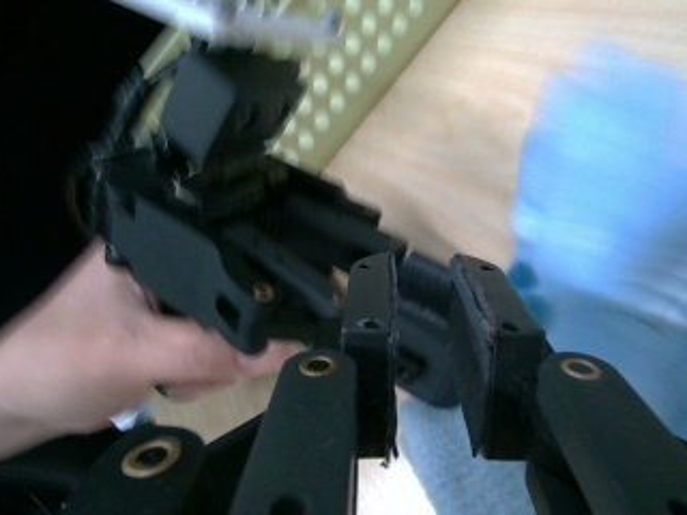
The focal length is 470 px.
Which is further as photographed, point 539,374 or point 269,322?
point 269,322

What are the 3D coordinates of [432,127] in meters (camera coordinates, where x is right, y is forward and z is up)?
(0.048, 0.249, 0.070)

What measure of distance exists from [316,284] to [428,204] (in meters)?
0.105

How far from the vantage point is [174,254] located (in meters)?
0.143

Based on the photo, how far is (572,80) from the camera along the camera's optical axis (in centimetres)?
19.8

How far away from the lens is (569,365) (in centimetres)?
6.7

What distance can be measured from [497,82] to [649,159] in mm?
96

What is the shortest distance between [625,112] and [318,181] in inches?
4.87

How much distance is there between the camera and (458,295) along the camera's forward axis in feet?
0.304

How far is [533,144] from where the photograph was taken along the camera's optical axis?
19.7 cm

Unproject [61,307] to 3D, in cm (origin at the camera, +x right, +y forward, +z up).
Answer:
(-10.9, 18.7, -2.0)

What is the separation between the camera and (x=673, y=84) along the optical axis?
16.5 centimetres

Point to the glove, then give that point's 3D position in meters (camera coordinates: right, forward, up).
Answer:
(651, 247), at (0.100, 0.144, 0.003)

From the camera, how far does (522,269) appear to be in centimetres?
17.3

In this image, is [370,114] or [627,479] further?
[370,114]

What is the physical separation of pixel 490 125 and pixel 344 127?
0.343 feet

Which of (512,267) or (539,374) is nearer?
(539,374)

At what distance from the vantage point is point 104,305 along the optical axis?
177mm
